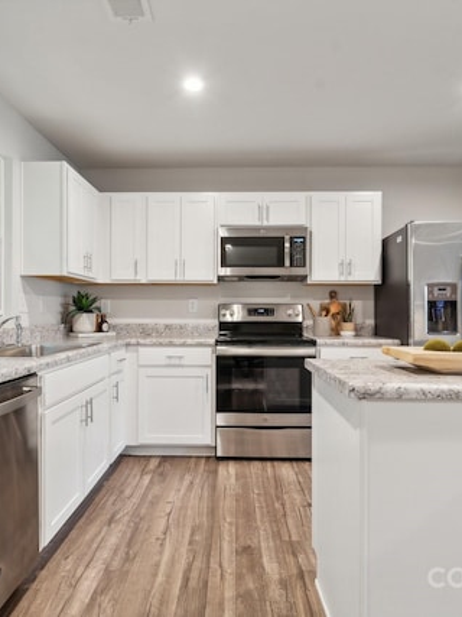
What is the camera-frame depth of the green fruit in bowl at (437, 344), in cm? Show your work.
Opposite edges: (423, 345), (451, 346)
Real span across the line of sight ≈ 8.5 cm
Span in the image = √((451 - 423)² + (346 - 345)²) = 28 px
Focal length ≈ 440 px
Distance from the camera = focal length · real span / span in the image = 440 · 8.5 / 28 = 133.6 cm
